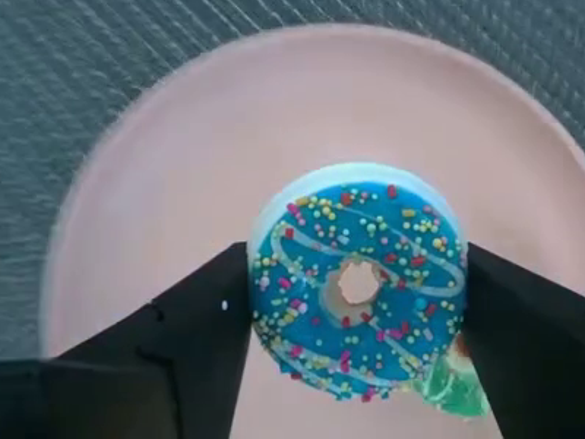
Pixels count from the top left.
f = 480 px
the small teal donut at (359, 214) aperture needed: 4.1 cm
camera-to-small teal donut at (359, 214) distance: 8.9 cm
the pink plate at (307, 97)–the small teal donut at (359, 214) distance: 9.4 cm
